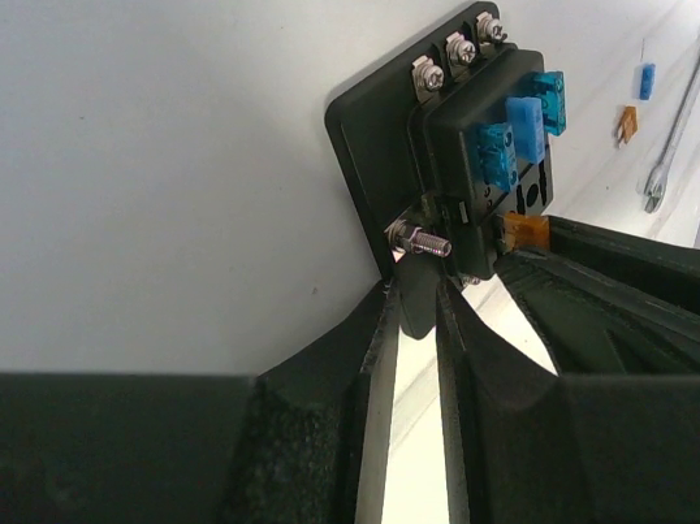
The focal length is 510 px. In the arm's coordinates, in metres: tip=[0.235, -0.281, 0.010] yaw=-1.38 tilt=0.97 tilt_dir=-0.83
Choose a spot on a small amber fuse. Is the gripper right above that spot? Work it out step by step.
Small amber fuse: pixel (525, 230)
Where the gripper would land: (393, 284)
Error right in the image ≈ 0.023 m
Error up in the image ≈ 0.018 m
Image right, in the arm's axes = (cos(yaw), sin(yaw)) = (cos(-1.38), sin(-1.38)) = (0.190, -0.982)
Image up, in the arm's axes = (-sin(yaw), cos(yaw)) = (0.982, 0.190)
Move = error right * image right + error up * image up = 0.023 * (0.190, -0.982) + 0.018 * (0.982, 0.190) = (0.022, -0.019) m
Goal = tip + move = (0.235, -0.281) + (0.022, -0.019) = (0.257, -0.300) m
Length of the move = sqrt(0.022^2 + (-0.019)^2) = 0.029 m
Lined up (within 0.02 m)? 0.029 >= 0.02, so no
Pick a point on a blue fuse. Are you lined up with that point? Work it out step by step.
Blue fuse: pixel (525, 111)
Where the gripper would land: (393, 284)
Error right in the image ≈ 0.022 m
Error up in the image ≈ 0.051 m
Image right, in the arm's axes = (cos(yaw), sin(yaw)) = (cos(-1.38), sin(-1.38)) = (0.190, -0.982)
Image up, in the arm's axes = (-sin(yaw), cos(yaw)) = (0.982, 0.190)
Move = error right * image right + error up * image up = 0.022 * (0.190, -0.982) + 0.051 * (0.982, 0.190) = (0.054, -0.012) m
Goal = tip + move = (0.235, -0.281) + (0.054, -0.012) = (0.289, -0.293) m
Length of the move = sqrt(0.054^2 + (-0.012)^2) = 0.055 m
Lined up (within 0.02 m)? 0.055 >= 0.02, so no
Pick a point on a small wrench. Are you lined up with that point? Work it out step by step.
Small wrench: pixel (655, 189)
Where the gripper would land: (393, 284)
Error right in the image ≈ 0.275 m
Error up in the image ≈ -0.050 m (measured in the arm's xy plane; from this camera angle, the point appears above the landing spot)
Image right, in the arm's axes = (cos(yaw), sin(yaw)) = (cos(-1.38), sin(-1.38)) = (0.190, -0.982)
Image up, in the arm's axes = (-sin(yaw), cos(yaw)) = (0.982, 0.190)
Move = error right * image right + error up * image up = 0.275 * (0.190, -0.982) + (-0.050) * (0.982, 0.190) = (0.003, -0.280) m
Goal = tip + move = (0.235, -0.281) + (0.003, -0.280) = (0.238, -0.561) m
Length of the move = sqrt(0.003^2 + (-0.280)^2) = 0.280 m
Lined up (within 0.02 m)? 0.280 >= 0.02, so no
